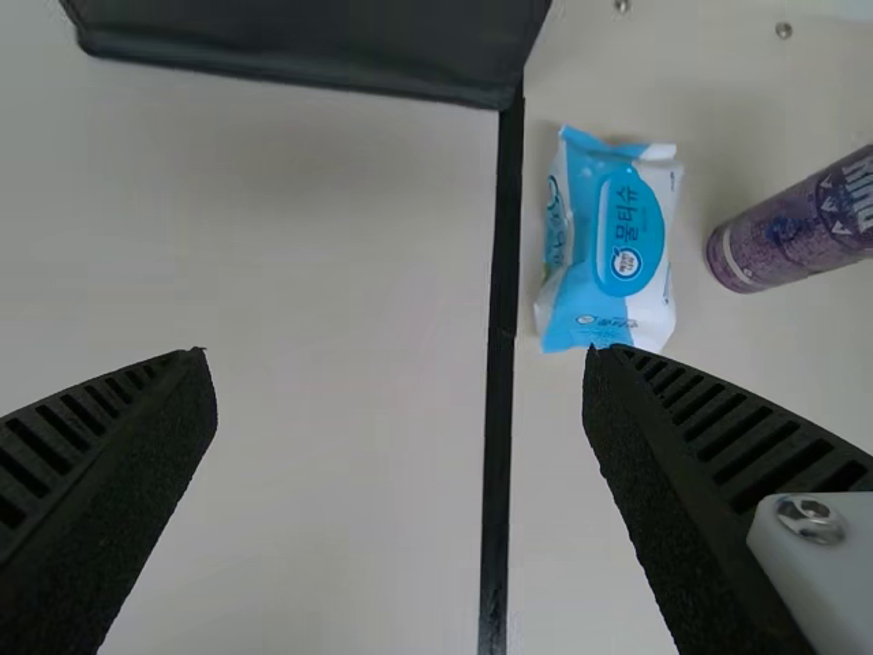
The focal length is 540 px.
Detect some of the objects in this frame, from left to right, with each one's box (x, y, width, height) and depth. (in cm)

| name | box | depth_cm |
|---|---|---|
| black plastic box | [61, 0, 489, 109] | 34.3 |
| blue wet wipes pack | [535, 126, 148, 226] | 32.5 |
| purple glitter bottle | [705, 145, 168, 148] | 29.2 |

